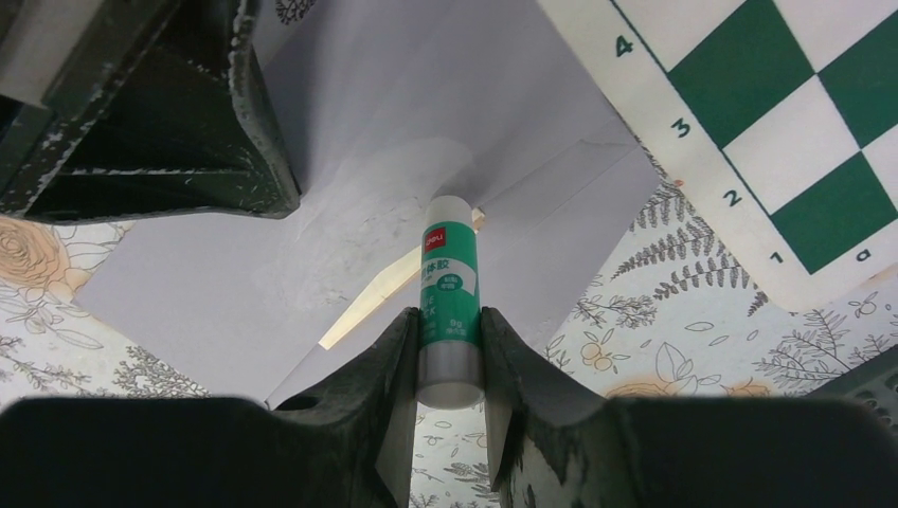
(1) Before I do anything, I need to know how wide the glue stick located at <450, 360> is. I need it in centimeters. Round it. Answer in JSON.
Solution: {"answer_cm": 2}
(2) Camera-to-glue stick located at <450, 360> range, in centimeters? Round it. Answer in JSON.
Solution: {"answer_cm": 12}
